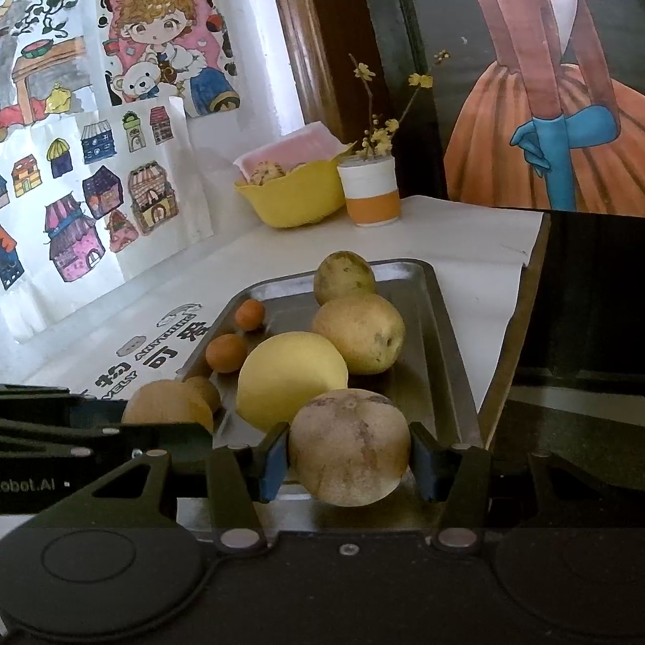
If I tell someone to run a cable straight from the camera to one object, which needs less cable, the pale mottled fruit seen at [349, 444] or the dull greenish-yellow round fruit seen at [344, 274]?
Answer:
the pale mottled fruit
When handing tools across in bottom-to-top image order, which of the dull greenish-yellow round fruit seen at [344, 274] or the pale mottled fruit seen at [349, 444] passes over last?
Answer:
the dull greenish-yellow round fruit
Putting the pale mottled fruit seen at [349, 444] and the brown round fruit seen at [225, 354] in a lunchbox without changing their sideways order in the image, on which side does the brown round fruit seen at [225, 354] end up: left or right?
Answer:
left
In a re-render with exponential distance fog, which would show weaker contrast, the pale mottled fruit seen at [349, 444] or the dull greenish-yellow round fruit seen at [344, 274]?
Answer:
the dull greenish-yellow round fruit
